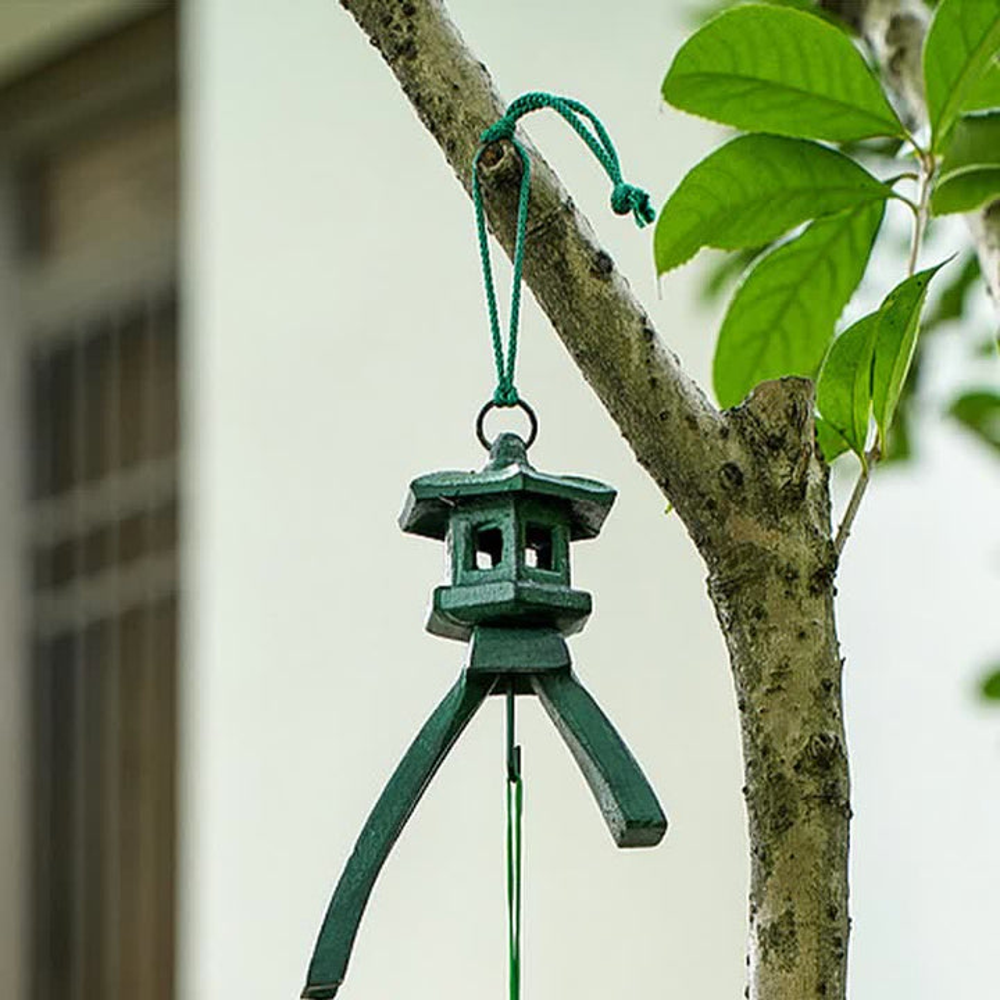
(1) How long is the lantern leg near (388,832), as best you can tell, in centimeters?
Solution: That's around 9.7 cm.
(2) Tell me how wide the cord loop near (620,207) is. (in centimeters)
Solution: Best guess: 5.2 cm.
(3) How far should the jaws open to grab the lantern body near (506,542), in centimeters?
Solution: About 5.3 cm, judging by the image.
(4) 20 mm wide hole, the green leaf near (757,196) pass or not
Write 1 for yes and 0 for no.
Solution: 0
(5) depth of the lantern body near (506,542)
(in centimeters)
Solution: It's roughly 86.6 cm from the lens.
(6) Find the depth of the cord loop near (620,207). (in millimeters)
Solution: Roughly 915 mm from the viewpoint.
